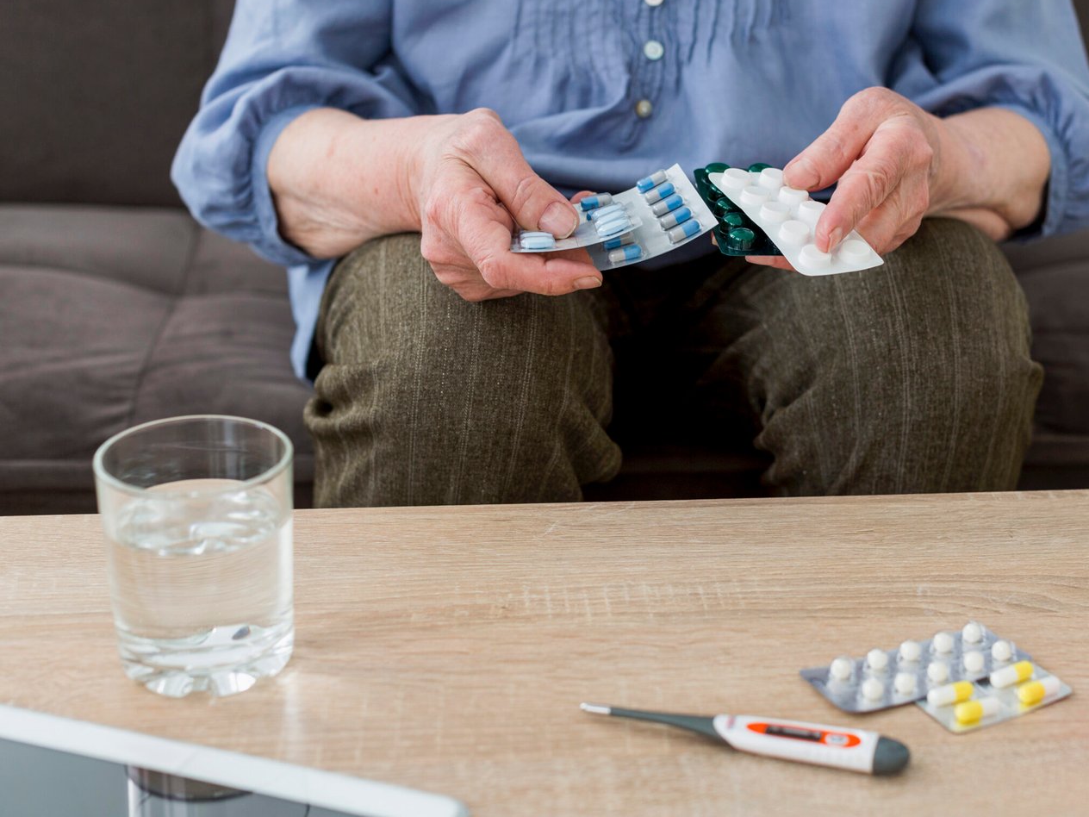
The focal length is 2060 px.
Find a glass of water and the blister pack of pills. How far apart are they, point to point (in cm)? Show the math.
Glass of water: pixel (200, 551), depth ≈ 75.8 cm
Blister pack of pills: pixel (910, 668), depth ≈ 80.5 cm
Offset across the image ≈ 27.1 cm
Depth offset = 80.5 − 75.8 = 4.7 cm
Total distance = √(offset across the image² + depth offset²) = √(27.1² + 4.7²) = 27.5 cm
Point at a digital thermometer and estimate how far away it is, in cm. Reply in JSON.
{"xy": [783, 739], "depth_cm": 75.4}
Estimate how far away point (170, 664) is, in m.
0.776
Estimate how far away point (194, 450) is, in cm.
79.6
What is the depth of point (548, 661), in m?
0.810
